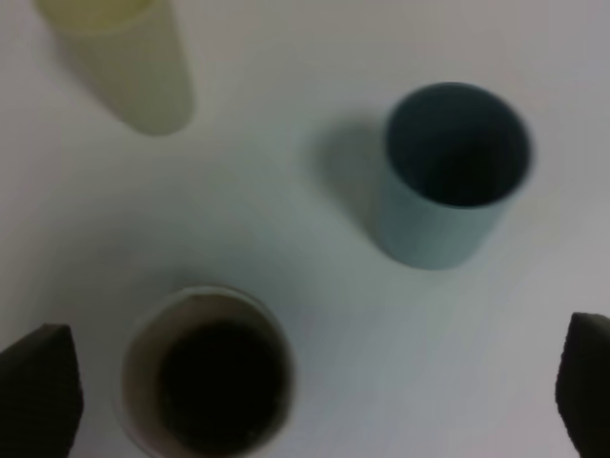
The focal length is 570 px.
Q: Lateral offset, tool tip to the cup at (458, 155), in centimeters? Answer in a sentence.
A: With respect to the gripper tips, the lateral displacement of the cup at (458, 155) is 8.1 cm right.
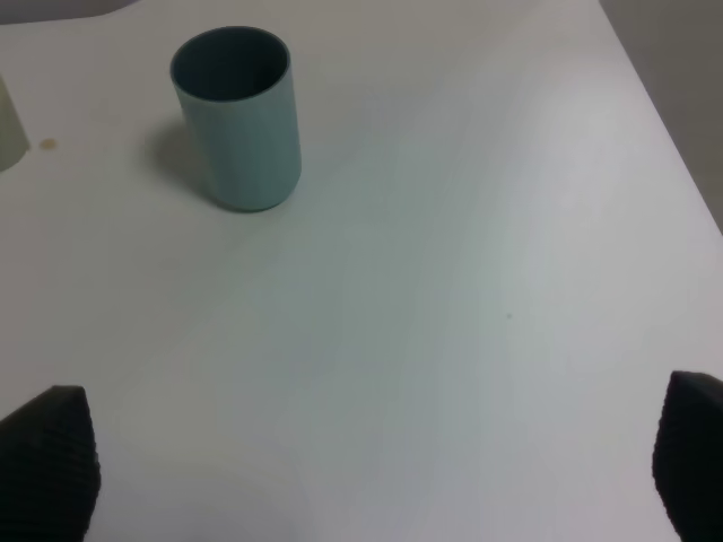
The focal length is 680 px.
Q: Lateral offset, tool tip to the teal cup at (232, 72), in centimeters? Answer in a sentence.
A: With respect to the gripper tips, the lateral displacement of the teal cup at (232, 72) is 8.3 cm left.
